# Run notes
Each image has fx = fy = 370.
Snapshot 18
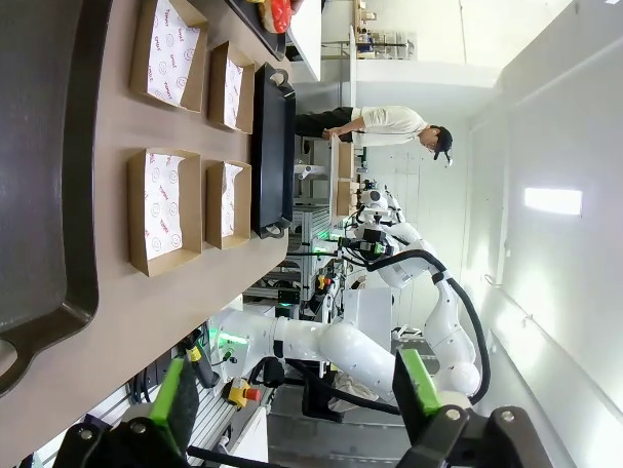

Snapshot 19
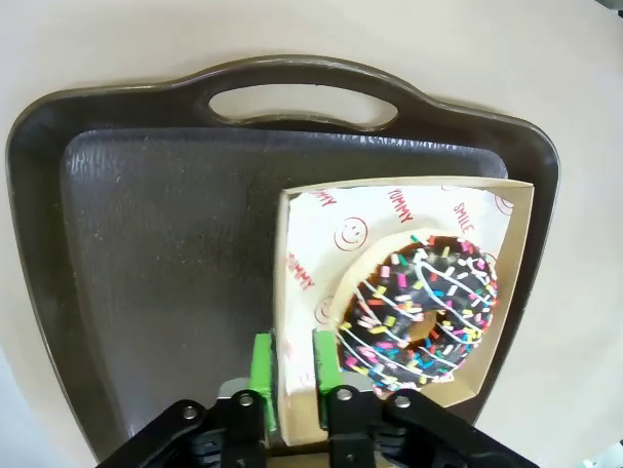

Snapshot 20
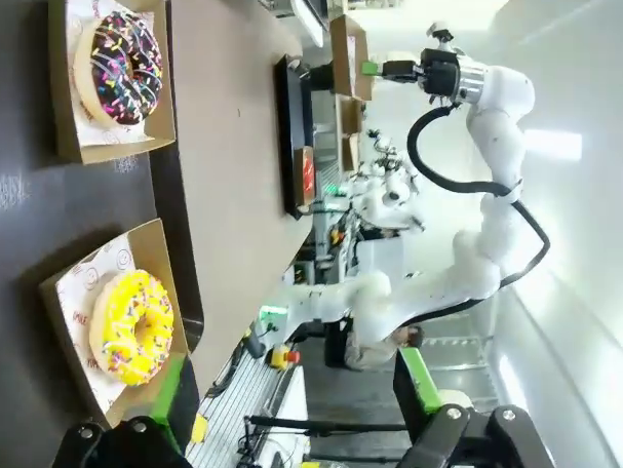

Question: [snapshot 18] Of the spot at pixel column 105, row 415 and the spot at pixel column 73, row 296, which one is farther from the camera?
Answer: The spot at pixel column 105, row 415

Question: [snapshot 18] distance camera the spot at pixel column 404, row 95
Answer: 420 centimetres

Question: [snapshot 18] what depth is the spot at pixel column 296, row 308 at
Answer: 276 centimetres

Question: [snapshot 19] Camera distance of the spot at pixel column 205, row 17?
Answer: 15 centimetres

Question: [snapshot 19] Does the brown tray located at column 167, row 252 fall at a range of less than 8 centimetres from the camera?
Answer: No

